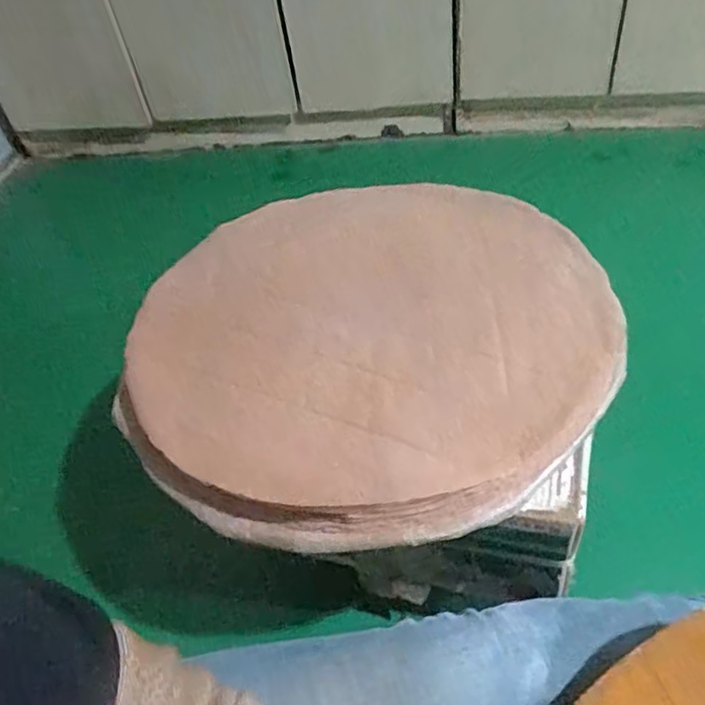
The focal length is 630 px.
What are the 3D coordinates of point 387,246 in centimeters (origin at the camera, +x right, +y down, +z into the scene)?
(4.4, -13.4, 79.5)

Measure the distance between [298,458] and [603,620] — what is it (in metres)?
0.304

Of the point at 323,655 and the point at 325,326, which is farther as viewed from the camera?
the point at 325,326

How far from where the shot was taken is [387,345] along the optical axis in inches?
26.40

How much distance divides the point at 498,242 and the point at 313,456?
1.284ft

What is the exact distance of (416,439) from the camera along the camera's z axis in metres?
0.579

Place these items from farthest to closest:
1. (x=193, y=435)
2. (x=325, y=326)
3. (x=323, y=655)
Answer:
(x=325, y=326) → (x=193, y=435) → (x=323, y=655)

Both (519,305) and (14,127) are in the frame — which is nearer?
(519,305)

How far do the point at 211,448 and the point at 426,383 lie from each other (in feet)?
0.723

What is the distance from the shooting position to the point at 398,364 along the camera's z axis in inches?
25.58

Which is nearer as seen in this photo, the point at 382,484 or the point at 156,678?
the point at 156,678

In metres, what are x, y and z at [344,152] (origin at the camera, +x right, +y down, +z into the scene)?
(-0.019, -0.486, 1.532)

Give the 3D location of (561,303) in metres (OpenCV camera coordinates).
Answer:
(0.241, -0.057, 0.719)

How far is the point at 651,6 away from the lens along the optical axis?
1.370 metres

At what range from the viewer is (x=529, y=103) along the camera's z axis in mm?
1432

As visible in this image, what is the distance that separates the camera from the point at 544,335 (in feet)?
2.242

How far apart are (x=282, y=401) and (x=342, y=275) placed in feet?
0.657

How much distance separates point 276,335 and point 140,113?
786mm

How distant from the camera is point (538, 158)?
5.055 ft

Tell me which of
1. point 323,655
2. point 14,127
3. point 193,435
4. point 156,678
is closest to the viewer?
point 156,678

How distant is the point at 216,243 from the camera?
0.834 m

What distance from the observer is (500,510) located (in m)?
0.561

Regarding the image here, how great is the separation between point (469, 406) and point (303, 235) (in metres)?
0.331
